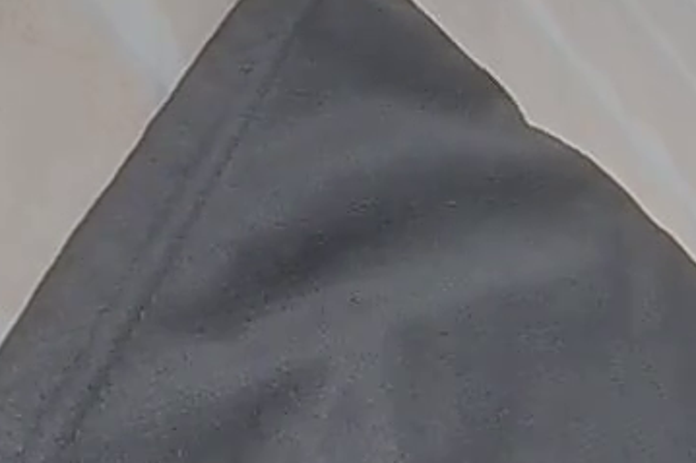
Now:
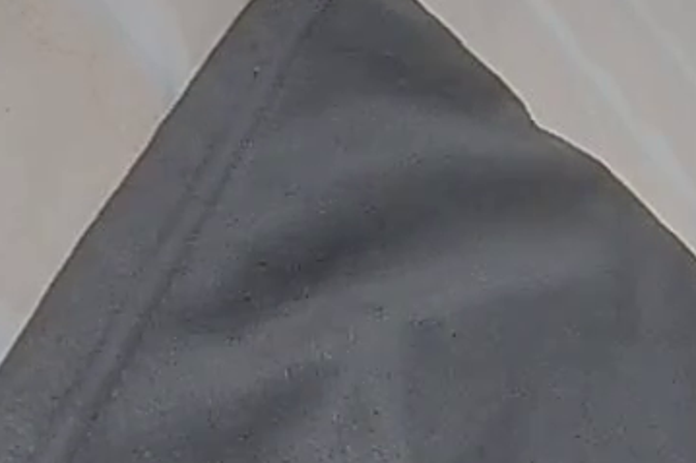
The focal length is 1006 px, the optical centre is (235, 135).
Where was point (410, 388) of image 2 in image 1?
[400, 386]
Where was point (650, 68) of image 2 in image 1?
[642, 66]
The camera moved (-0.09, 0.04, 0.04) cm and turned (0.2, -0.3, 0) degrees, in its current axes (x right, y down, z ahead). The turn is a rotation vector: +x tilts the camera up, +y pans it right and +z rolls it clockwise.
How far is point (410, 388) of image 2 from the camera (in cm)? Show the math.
Match in image 1: (400, 386)
Lens distortion: small
With the camera's turn undone = (400, 386) rotated by (-0.2, 0.3, 0) degrees = (406, 390)
Shift in x = 406 − 410 = -4 px, too small to triangulate
Depth ≈ 18.8 cm
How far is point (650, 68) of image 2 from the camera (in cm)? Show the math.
Match in image 1: (642, 66)
Lens distortion: too large to triangulate
Depth ≈ 36.3 cm
